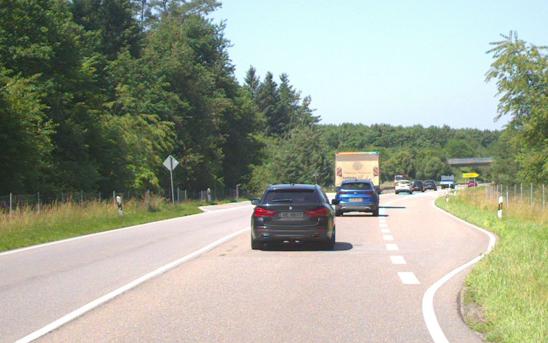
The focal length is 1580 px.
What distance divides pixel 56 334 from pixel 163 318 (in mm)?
2134

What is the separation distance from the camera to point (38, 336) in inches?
602

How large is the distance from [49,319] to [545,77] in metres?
57.4

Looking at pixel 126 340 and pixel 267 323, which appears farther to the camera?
pixel 267 323

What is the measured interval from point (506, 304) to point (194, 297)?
14.3 feet

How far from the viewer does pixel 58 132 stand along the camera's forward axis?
225ft

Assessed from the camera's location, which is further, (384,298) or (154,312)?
(384,298)

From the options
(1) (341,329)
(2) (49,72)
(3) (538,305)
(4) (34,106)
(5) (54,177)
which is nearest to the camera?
(1) (341,329)

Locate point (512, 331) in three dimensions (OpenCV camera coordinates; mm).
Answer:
(2346, 1564, 15417)

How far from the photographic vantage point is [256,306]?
1916cm

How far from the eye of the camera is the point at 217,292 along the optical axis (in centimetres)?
2148

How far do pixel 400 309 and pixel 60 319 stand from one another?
4237 mm

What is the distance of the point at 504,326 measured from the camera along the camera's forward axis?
16908 mm

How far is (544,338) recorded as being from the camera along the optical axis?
14224 mm

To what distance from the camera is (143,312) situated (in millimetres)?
18097

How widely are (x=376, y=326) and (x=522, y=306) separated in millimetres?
2328

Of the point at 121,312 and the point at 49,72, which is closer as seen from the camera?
the point at 121,312

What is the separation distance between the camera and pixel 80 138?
7346 centimetres

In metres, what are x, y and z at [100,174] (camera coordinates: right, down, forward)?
(-8.20, 0.12, 74.99)

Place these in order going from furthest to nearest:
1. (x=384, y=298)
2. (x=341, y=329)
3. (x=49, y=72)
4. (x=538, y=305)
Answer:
1. (x=49, y=72)
2. (x=384, y=298)
3. (x=538, y=305)
4. (x=341, y=329)

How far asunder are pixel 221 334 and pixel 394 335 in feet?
5.64

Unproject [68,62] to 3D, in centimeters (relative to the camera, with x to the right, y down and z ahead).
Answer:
(-951, -501, 7385)

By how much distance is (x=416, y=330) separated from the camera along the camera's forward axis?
16286 millimetres
